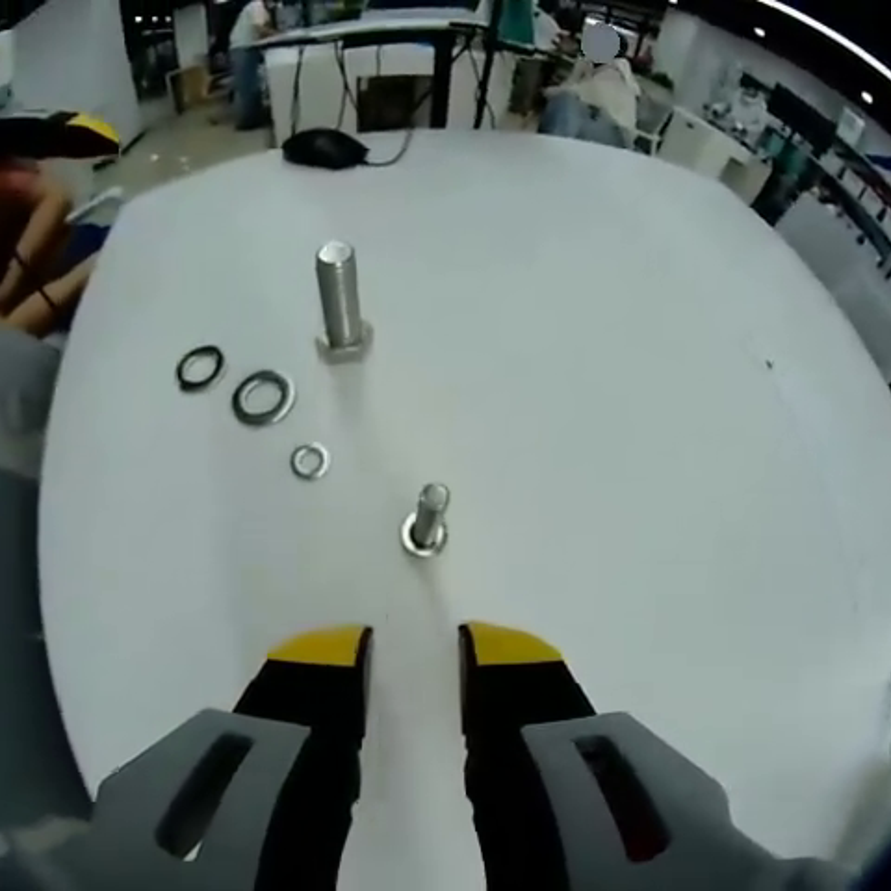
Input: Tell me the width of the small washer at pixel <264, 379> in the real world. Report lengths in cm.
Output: 3.5 cm
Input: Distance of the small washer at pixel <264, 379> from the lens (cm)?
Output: 21.2 cm
